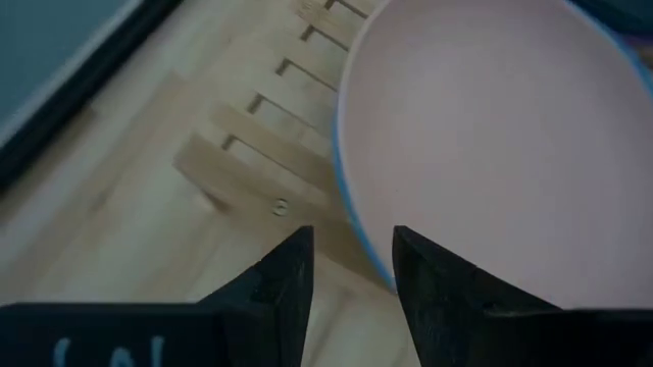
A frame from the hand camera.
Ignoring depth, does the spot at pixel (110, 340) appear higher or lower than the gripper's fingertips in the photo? Lower
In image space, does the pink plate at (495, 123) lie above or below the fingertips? Above
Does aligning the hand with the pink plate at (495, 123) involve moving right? Yes
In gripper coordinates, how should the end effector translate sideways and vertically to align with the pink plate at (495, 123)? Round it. Right: 8 cm; up: 3 cm
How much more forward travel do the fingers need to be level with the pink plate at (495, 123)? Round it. 9 cm
